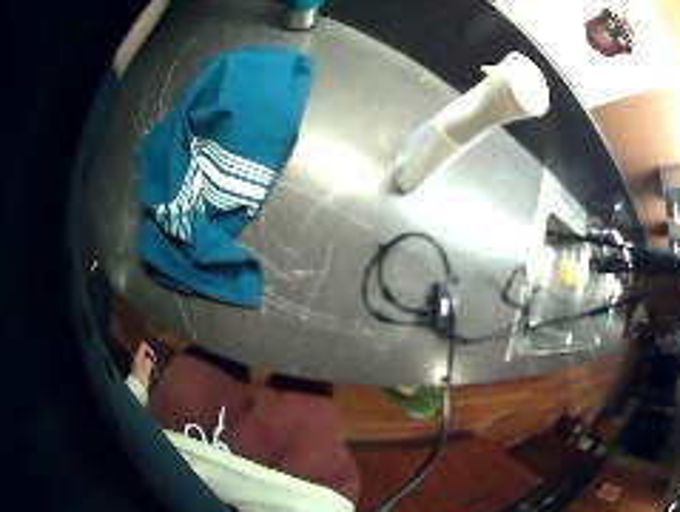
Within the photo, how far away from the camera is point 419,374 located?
352 mm

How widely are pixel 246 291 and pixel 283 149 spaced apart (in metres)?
0.192

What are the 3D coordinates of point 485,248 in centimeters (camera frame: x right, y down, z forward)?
(26.2, -0.9, 36.9)

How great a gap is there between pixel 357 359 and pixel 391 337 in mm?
64

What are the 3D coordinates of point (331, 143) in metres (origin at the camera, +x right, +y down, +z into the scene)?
(-0.023, -0.168, 0.336)

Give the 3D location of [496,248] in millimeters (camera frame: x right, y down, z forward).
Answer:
(293, -8, 373)

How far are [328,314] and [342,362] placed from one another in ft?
0.255

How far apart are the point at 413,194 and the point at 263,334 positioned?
314 mm

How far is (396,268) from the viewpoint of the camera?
347 mm

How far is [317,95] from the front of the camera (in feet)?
1.088

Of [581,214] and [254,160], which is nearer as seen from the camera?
[254,160]

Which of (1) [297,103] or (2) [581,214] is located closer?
(1) [297,103]

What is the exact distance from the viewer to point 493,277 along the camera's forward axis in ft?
1.219

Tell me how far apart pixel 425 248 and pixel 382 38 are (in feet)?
1.432

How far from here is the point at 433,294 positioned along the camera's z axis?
1.163 ft

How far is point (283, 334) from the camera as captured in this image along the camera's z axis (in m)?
0.328

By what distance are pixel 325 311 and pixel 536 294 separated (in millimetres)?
454

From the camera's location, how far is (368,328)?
343mm

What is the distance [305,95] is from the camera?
314mm

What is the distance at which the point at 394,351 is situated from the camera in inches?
13.69
